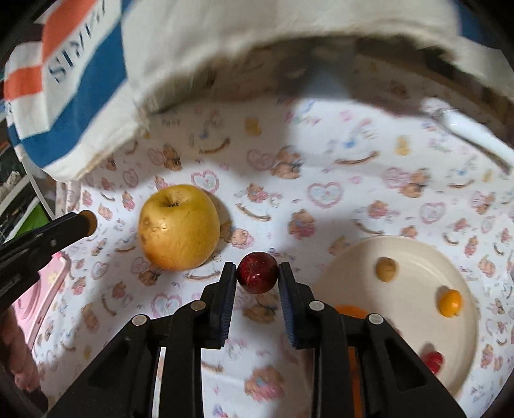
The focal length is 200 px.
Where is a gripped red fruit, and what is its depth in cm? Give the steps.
Position in the image: (257, 269)
Opposite edges: (257, 251), (257, 294)
Apparent span = 294 - 251 = 43 px
Physical span ≈ 2.6 cm
Distance from the camera = focal length × physical span / apparent span = 200 × 2.6 / 43 = 12.1 cm
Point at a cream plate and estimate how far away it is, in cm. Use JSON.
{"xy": [405, 301], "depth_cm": 13.7}
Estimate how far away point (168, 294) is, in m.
0.178
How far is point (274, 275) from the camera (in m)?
0.115
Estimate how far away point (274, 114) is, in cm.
14.6
